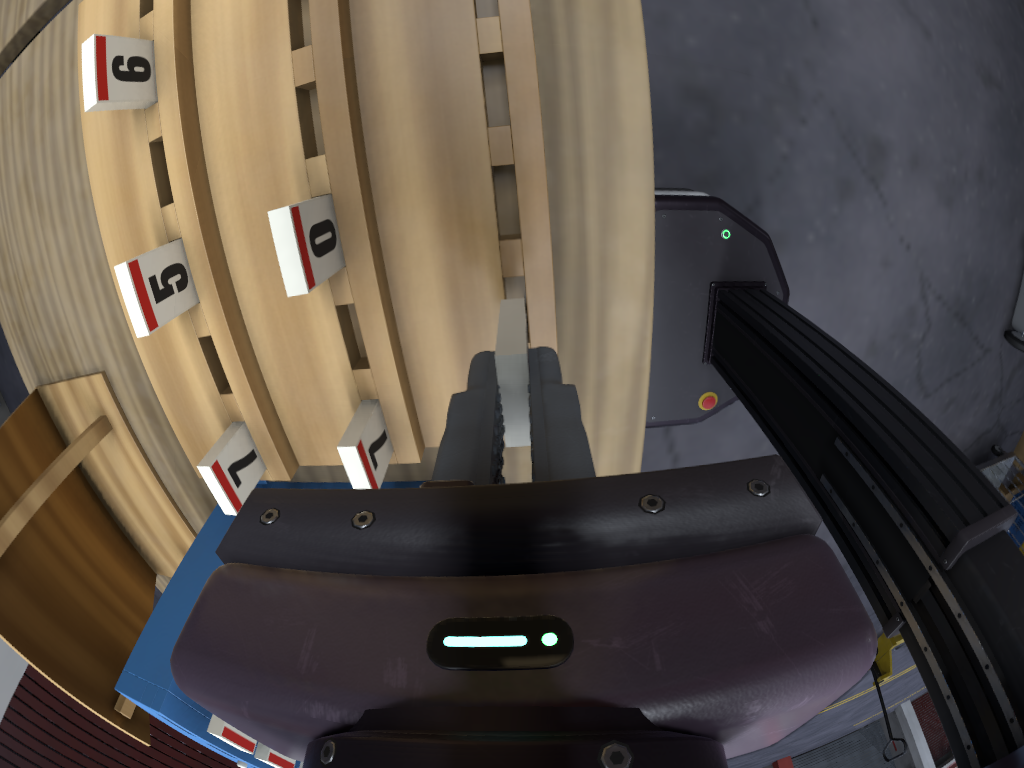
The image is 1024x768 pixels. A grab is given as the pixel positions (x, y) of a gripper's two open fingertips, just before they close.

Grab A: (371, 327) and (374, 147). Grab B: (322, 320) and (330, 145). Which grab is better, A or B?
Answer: B

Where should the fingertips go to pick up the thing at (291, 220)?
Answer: [[313, 300], [336, 168]]

